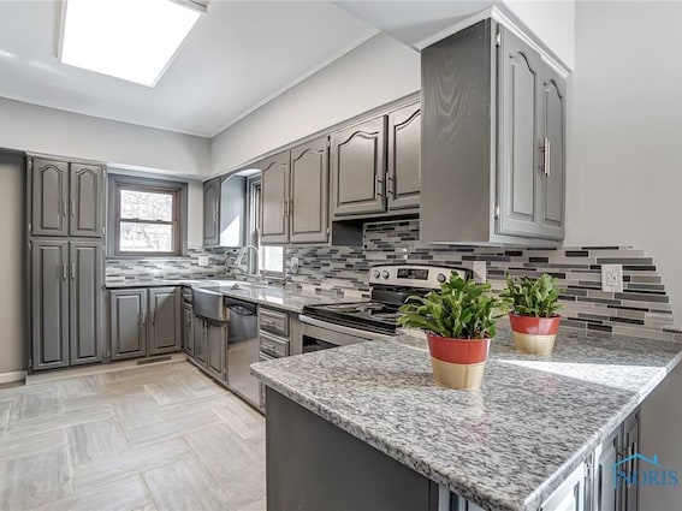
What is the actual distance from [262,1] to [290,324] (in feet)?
6.15

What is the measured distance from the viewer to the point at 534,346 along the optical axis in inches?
47.5

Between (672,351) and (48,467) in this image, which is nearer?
(672,351)

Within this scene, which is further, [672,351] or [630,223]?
[630,223]

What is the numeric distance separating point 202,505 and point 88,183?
129 inches

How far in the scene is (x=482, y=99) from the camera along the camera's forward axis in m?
1.32

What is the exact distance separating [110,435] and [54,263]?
1952 millimetres

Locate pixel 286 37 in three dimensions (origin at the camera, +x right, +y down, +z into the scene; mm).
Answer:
(-342, -1394, 2383)

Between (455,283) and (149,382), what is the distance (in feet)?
11.4

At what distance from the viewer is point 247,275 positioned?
4346 mm

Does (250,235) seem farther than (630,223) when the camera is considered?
Yes

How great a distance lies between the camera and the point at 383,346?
1.33 meters

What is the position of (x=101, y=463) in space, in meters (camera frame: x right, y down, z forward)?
(-1.37, 1.19, 2.19)

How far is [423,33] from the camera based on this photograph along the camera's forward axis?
4.75ft

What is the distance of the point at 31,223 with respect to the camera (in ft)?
11.5

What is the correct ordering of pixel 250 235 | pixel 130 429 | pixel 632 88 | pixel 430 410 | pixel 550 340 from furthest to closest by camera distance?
pixel 250 235 → pixel 130 429 → pixel 632 88 → pixel 550 340 → pixel 430 410

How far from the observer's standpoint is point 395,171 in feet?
6.77

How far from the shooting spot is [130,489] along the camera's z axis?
6.39 feet

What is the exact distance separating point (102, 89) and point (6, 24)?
87cm

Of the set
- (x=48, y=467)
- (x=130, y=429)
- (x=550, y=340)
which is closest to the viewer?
(x=550, y=340)

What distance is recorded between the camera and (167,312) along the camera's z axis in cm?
414

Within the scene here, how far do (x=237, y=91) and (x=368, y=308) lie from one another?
88.7 inches

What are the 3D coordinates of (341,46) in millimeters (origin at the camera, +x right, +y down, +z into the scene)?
(4, -1388, 2453)
